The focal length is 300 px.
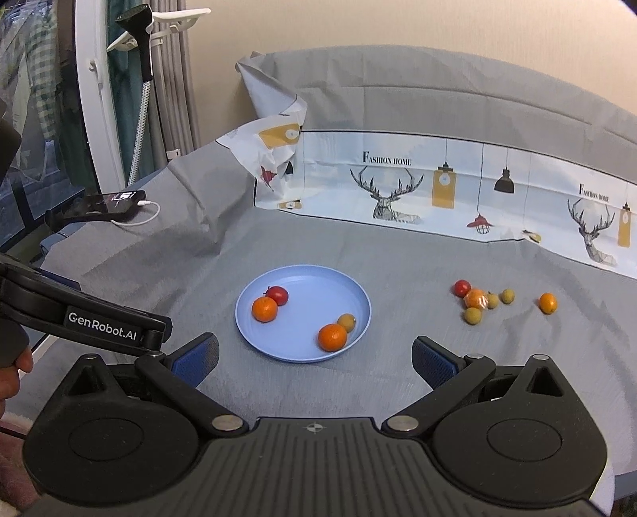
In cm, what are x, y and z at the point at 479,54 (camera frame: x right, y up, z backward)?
(46.4, 60.3, -58.6)

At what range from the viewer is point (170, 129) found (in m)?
0.872

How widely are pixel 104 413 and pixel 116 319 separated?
0.098 m

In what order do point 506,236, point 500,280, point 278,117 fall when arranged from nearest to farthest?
point 500,280, point 506,236, point 278,117

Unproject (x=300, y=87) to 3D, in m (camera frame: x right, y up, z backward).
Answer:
(-0.042, 0.484, -0.701)

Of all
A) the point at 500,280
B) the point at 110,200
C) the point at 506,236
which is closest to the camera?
the point at 110,200

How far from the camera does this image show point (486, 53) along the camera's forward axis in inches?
22.73

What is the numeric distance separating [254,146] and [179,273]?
1.251 feet

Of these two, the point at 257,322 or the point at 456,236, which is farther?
the point at 456,236

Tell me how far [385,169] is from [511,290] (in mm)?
443

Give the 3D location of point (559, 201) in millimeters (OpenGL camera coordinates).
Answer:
(637, 171, -573)

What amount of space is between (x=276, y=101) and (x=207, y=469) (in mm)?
829

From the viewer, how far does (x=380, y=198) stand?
0.751 meters

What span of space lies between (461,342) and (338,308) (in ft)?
0.629

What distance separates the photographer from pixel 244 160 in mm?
642

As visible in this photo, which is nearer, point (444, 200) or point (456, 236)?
point (456, 236)

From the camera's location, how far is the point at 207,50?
2.814 ft

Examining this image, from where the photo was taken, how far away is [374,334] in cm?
41.4

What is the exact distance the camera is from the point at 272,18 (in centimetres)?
72.7

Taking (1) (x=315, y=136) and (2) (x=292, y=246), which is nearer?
(2) (x=292, y=246)

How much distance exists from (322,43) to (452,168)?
0.556m

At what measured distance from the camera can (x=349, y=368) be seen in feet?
1.203

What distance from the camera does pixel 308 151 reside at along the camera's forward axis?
76.8 centimetres
